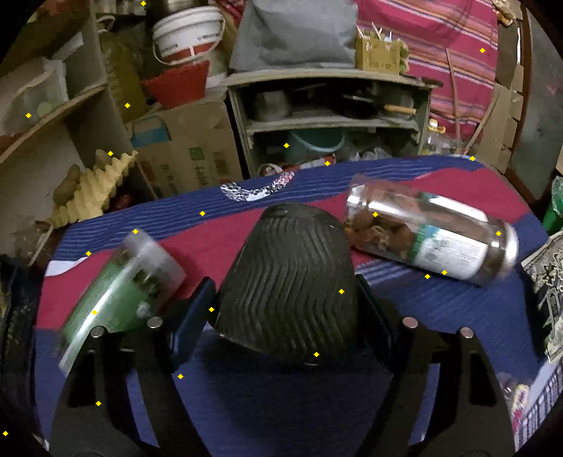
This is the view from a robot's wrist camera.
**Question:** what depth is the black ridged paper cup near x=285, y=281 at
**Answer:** 9.2 centimetres.

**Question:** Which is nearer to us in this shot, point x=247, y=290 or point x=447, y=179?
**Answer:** Point x=247, y=290.

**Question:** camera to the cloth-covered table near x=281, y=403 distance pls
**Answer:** 9.9 centimetres.

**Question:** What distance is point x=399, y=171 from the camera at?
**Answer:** 21.7 centimetres.

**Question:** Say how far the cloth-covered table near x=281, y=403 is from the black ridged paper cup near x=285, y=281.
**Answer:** 8.5 centimetres.

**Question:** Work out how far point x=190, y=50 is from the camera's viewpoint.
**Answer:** 56.6 centimetres.

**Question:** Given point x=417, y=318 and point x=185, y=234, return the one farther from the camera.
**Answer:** Point x=185, y=234.

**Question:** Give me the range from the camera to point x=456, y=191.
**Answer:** 18.8 centimetres.

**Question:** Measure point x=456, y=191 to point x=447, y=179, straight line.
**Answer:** 1.9 centimetres.

